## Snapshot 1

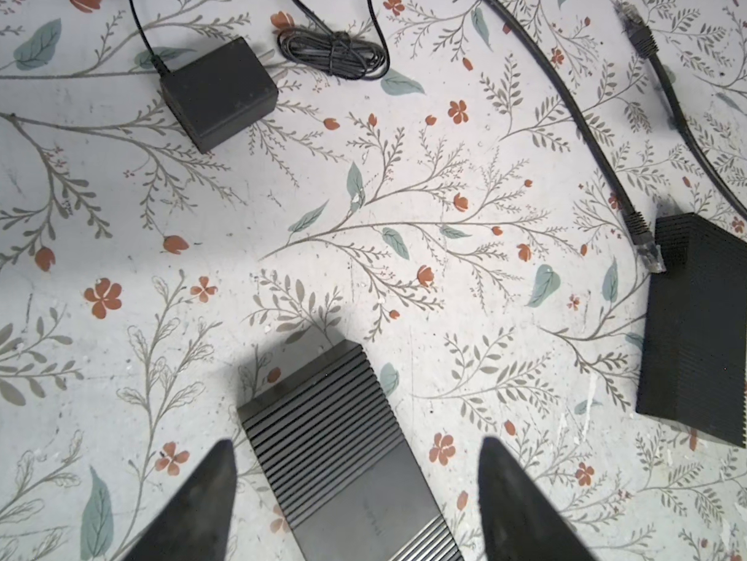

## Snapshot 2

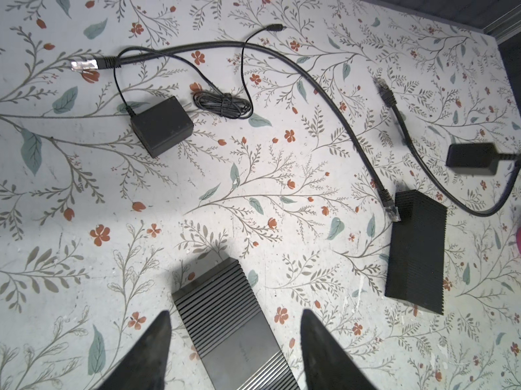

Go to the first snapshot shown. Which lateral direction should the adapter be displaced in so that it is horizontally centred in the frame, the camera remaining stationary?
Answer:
Right.
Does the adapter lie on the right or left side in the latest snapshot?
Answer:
Left.
